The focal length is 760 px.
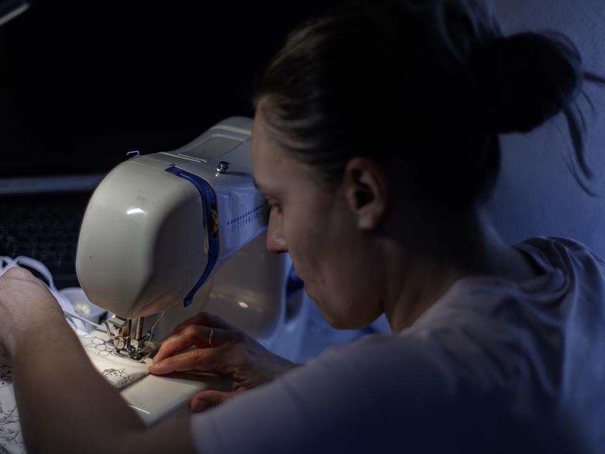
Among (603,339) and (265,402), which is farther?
(603,339)

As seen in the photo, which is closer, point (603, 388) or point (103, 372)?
point (603, 388)

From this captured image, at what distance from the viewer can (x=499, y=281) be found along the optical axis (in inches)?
24.5

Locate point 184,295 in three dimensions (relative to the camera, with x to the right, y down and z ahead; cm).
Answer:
(-13, 7, 80)

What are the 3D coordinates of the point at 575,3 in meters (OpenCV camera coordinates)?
(0.43, -0.35, 1.20)

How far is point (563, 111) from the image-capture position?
0.67 meters

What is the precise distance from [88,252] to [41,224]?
25.0 inches

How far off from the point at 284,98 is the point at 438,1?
0.15m

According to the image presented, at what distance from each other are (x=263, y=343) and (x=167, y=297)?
1.22 feet

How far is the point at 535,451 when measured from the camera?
573mm

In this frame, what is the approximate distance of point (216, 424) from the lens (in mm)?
505

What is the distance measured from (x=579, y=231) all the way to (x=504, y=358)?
0.84 m

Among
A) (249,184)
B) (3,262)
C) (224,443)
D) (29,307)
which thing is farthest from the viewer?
(3,262)

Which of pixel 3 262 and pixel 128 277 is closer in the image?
pixel 128 277

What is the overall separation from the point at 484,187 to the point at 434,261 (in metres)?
0.08

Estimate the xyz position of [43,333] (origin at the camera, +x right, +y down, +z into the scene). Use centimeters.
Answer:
(-24, 10, 69)

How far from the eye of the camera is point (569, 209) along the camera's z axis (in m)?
1.33

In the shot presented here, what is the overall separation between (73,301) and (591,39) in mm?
898

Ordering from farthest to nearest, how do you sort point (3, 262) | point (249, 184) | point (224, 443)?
point (3, 262)
point (249, 184)
point (224, 443)

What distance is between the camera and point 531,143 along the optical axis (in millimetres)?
1306

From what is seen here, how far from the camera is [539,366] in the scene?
579 millimetres

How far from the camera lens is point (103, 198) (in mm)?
716

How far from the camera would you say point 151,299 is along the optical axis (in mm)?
746
